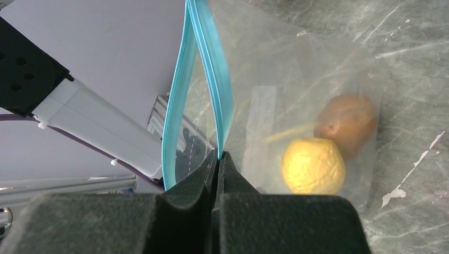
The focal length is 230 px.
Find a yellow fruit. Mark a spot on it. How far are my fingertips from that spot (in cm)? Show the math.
Where the fingertips would meet: pixel (219, 154), depth ≈ 14.9 cm
Yellow fruit: pixel (313, 165), depth ≈ 24.7 cm
Forward = object depth - fingertip depth = 24.7 - 14.9 = 9.8 cm
Right of the fingertips ≈ 9.7 cm
Down from the fingertips ≈ 2.4 cm
Total distance = √(forward² + right² + down²) = √(9.8² + 9.7² + 2.4²) = 14.0 cm
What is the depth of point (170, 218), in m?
0.040
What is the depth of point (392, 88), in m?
0.297
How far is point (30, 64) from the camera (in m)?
0.203
